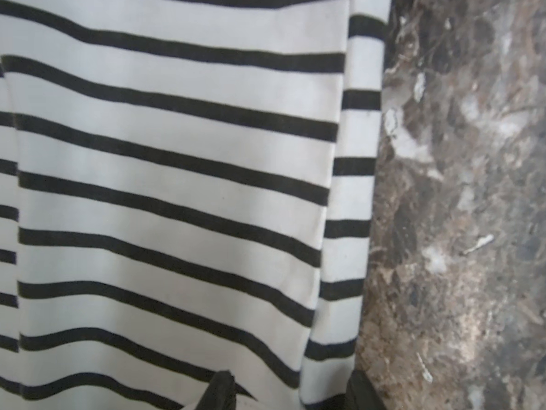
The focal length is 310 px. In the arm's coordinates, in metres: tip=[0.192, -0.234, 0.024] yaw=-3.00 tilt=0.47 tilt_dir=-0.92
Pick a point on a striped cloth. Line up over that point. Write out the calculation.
Striped cloth: pixel (116, 100)
Spot straight below the gripper: (295, 370)
Offset right in the image ≈ -0.065 m
Offset up in the image ≈ 0.087 m
Image right, in the arm's axes = (cos(yaw), sin(yaw)) = (cos(-3.00), sin(-3.00)) = (-0.990, -0.141)
Image up, in the arm's axes = (-sin(yaw), cos(yaw)) = (0.141, -0.990)
Move = offset right · image right + offset up · image up = -0.065 · (-0.990, -0.141) + 0.087 · (0.141, -0.990) = (0.077, -0.077) m
New position = tip + move = (0.192, -0.234) + (0.077, -0.077) = (0.269, -0.311) m
Distance to move = √(0.077² + (-0.077)²) = 0.109 m
Lined up to begin with (within 0.02 m)? 0.109 ≥ 0.02, so no
